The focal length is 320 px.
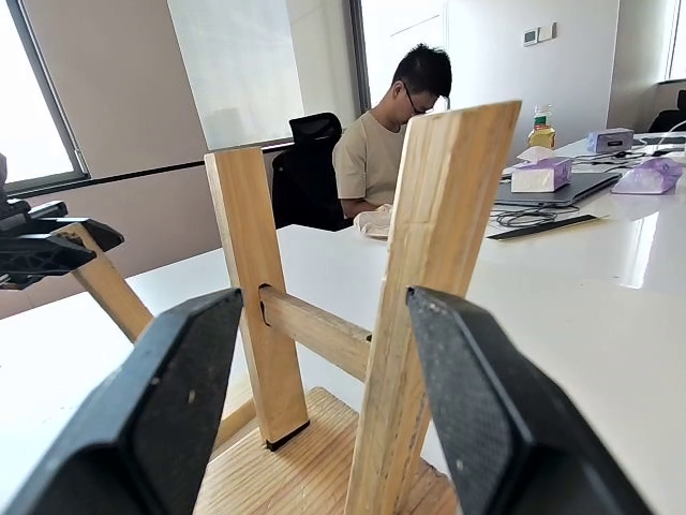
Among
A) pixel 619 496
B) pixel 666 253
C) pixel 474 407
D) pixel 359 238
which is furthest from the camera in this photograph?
pixel 359 238

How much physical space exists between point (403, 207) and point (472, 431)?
7.0cm

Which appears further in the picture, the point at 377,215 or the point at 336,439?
the point at 377,215

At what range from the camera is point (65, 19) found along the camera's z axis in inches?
42.40

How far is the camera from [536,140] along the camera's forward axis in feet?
2.776

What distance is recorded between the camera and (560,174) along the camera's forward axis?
76.2 cm

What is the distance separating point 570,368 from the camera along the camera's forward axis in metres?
0.291

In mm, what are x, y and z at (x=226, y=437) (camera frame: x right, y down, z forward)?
(-89, 132, 270)

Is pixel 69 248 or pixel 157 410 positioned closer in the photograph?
pixel 157 410

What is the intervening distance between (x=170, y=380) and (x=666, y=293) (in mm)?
510

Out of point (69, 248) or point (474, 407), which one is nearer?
point (474, 407)

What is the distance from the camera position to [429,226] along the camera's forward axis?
0.339 ft

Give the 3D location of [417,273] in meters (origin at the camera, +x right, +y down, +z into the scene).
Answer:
(0.028, -0.001, 0.111)

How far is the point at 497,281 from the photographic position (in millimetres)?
458

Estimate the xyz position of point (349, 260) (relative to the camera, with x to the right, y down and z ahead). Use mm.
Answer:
(30, -33, 628)

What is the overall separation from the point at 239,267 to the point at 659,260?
0.553 meters

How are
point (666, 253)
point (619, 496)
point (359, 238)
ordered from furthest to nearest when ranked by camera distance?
point (359, 238)
point (666, 253)
point (619, 496)

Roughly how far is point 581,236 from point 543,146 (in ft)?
1.358

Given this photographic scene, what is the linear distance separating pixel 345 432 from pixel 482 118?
220 mm

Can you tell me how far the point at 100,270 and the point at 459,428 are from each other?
0.795 ft

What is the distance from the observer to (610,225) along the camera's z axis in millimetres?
582

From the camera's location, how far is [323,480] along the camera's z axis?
0.210 meters

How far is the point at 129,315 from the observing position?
9.30 inches
